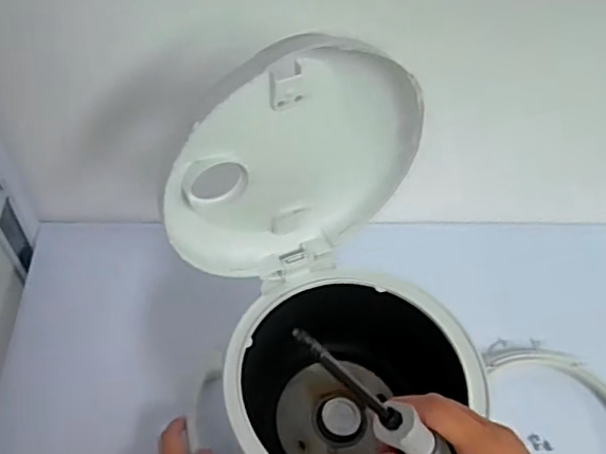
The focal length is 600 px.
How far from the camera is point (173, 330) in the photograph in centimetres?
66.8

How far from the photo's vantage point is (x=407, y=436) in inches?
13.54

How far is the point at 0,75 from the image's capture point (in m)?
0.571

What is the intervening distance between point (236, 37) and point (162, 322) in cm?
35.0

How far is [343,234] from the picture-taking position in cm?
52.4

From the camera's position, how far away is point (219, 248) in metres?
0.476

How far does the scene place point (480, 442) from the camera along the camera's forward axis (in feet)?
1.167

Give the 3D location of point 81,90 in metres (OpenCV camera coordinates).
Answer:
(-0.236, -0.145, 0.621)

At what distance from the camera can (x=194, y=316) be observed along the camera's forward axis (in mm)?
674

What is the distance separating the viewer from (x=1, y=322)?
75.4cm

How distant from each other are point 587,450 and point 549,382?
0.244 feet

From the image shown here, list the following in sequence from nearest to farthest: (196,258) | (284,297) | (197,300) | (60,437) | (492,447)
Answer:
(492,447)
(196,258)
(284,297)
(60,437)
(197,300)

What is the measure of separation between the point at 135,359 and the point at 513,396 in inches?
16.10

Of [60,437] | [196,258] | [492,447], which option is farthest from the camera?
[60,437]

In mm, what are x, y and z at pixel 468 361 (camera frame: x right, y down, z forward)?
(131, 107, 487)

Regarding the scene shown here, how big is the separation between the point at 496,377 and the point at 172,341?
35.4 centimetres

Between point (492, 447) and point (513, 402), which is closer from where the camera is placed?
point (492, 447)

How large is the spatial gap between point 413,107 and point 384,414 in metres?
0.223

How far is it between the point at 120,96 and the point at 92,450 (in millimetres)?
374

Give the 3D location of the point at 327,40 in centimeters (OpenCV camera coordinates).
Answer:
(1.5, -11.3, 36.4)

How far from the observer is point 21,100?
599 mm

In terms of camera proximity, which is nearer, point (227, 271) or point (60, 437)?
point (227, 271)
